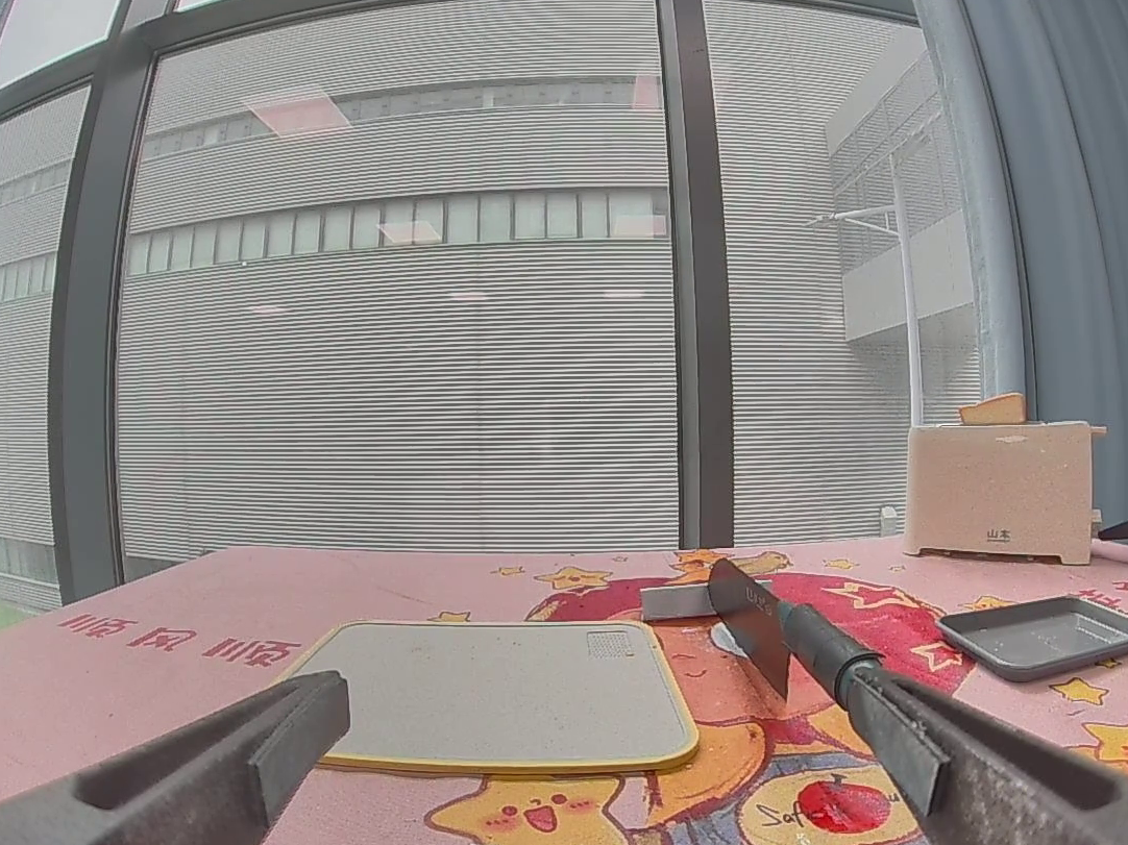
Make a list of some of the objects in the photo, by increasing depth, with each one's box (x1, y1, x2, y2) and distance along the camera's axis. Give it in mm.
1. white cutting board: [288, 622, 697, 774]; 302 mm
2. beige toaster: [905, 395, 1104, 565]; 526 mm

